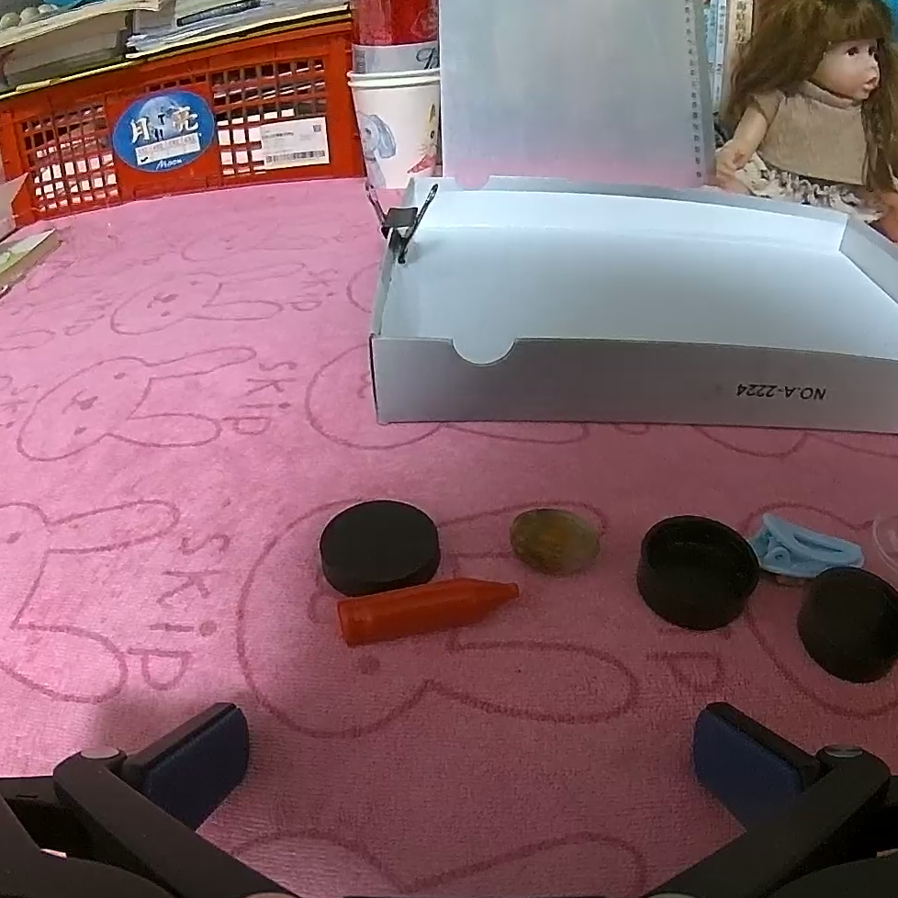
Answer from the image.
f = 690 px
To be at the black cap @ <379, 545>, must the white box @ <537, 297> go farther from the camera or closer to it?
closer
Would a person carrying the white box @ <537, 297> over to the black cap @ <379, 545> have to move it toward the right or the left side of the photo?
left
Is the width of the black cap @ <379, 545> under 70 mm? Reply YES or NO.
YES.
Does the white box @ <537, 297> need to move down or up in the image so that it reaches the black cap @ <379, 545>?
down
